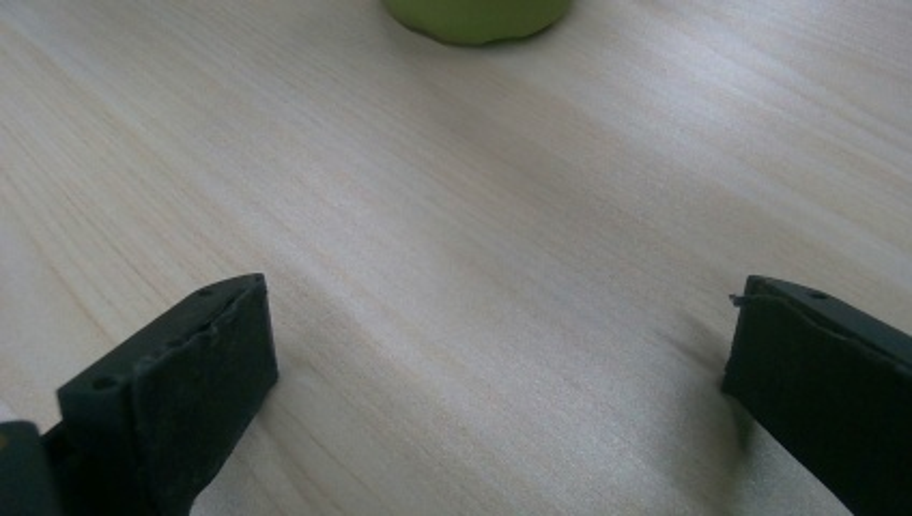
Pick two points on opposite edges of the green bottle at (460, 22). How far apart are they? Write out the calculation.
Real size: about 4.5 cm
Endpoints: (401, 22), (553, 22)
Size in pixels = 553 - 401 = 152 px
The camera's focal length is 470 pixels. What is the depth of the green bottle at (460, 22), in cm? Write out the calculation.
Distance from the camera = focal length * real size / size in pixels = 470 * 4.5 / 152 = 13.9 cm
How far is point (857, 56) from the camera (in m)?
0.14
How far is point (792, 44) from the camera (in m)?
0.14
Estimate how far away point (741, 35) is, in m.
0.14
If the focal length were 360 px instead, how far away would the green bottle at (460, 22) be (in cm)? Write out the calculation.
Distance from the camera = focal length * real size / size in pixels = 360 * 4.5 / 152 = 10.7 cm
